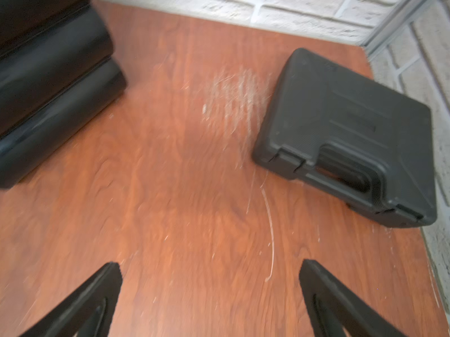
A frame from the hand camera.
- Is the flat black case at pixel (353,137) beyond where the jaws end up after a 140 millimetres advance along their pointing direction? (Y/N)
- Y
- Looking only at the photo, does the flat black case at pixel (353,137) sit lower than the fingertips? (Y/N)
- N.
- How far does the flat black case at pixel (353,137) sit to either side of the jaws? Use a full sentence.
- The sideways correction needed to align the end effector with the flat black case at pixel (353,137) is 19.2 centimetres to the right.
